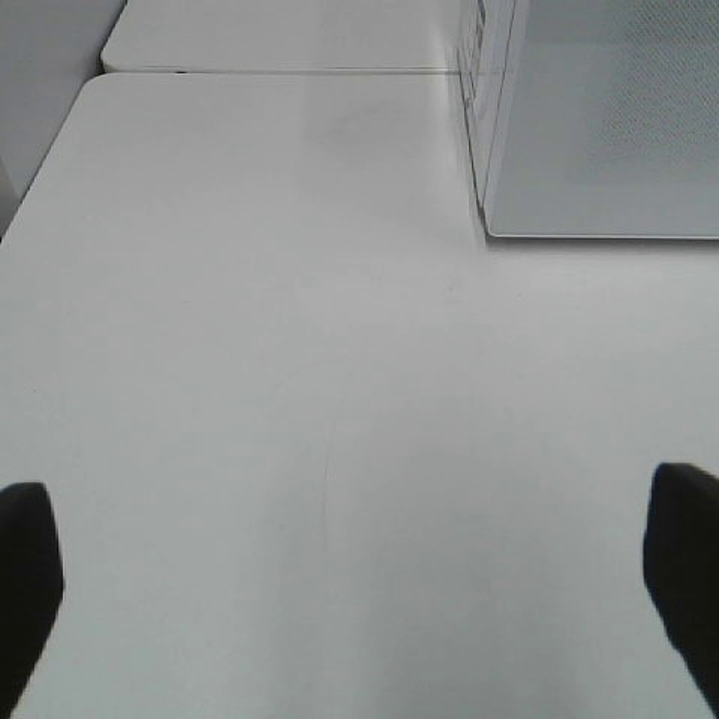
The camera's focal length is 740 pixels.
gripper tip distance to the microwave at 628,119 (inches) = 16
